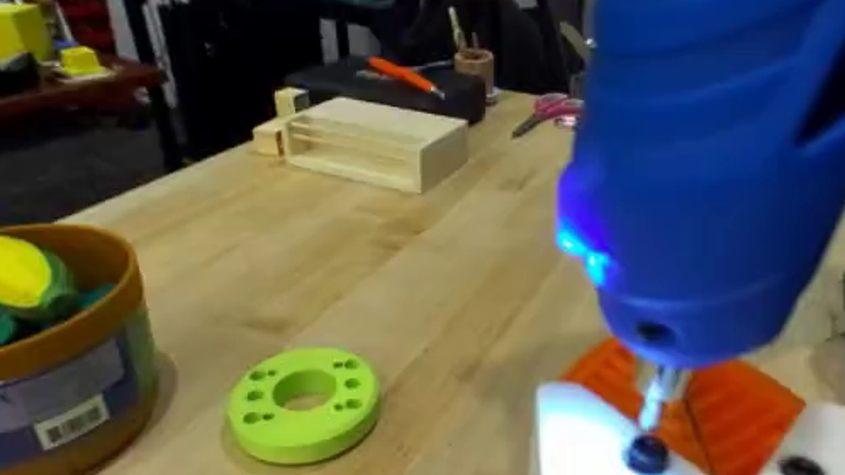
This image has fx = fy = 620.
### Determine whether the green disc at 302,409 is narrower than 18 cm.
Yes.

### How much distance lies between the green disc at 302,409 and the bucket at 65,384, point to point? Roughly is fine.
I'd say 12 cm.

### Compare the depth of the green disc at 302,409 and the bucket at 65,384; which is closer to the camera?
The bucket is nearer.

